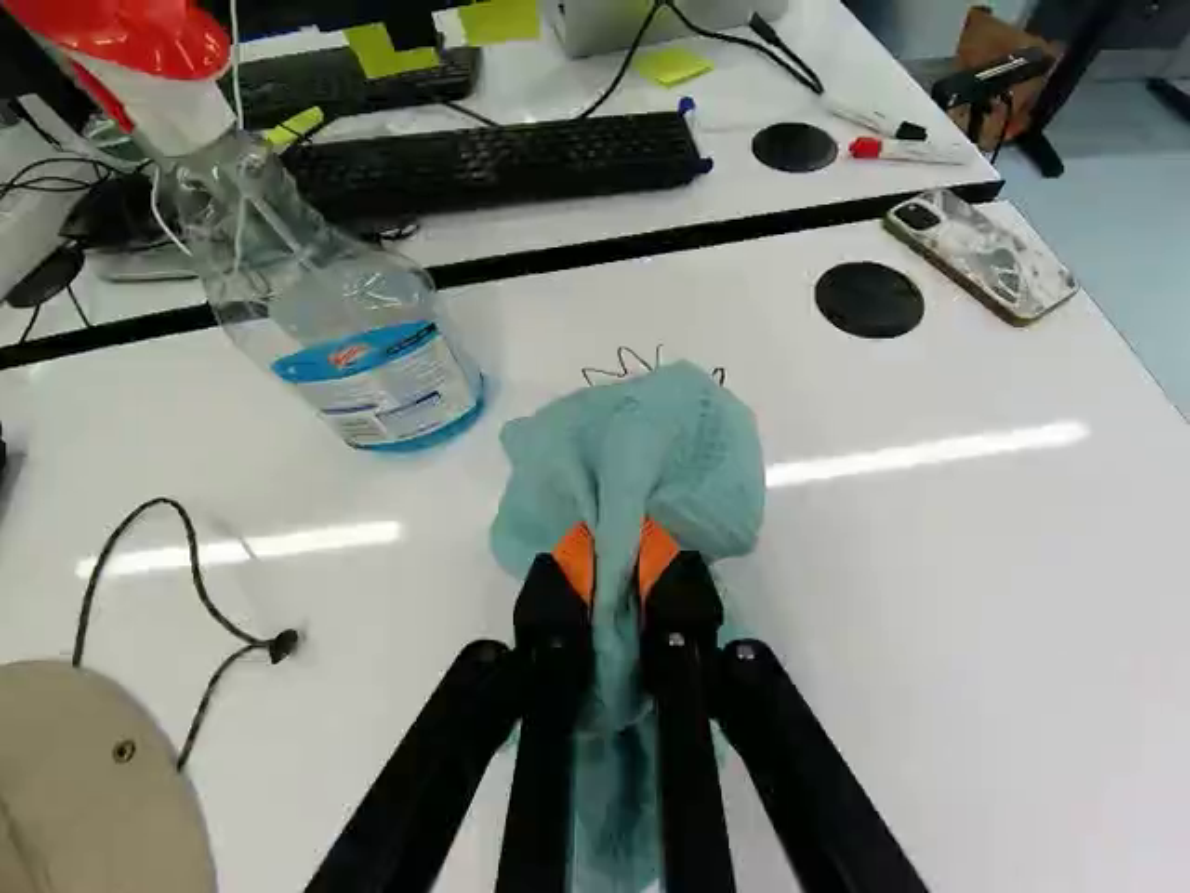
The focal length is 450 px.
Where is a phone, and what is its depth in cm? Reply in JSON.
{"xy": [1006, 268], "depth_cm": 38.2}
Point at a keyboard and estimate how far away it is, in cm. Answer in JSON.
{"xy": [279, 88], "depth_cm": 56.0}
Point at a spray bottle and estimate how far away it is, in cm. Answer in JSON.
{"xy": [337, 315], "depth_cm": 23.5}
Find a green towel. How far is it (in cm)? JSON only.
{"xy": [662, 445], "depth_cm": 15.3}
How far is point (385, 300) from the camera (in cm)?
24.7
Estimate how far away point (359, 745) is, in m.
0.26
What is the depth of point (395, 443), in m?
0.33
